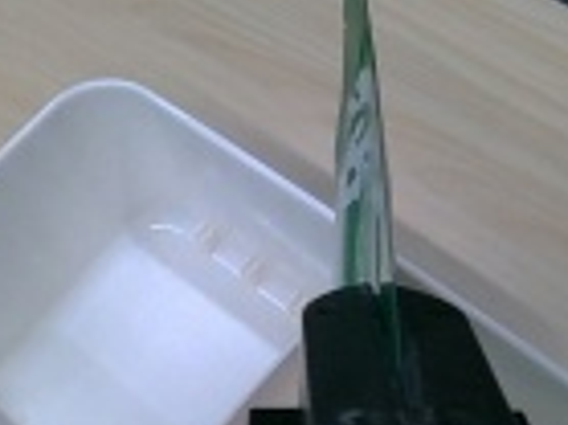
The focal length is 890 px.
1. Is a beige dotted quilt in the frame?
No
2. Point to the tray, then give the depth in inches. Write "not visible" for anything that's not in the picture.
(14,234), 12.8 in
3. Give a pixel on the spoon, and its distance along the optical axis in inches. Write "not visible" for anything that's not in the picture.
not visible
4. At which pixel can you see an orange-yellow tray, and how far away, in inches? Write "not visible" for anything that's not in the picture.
not visible
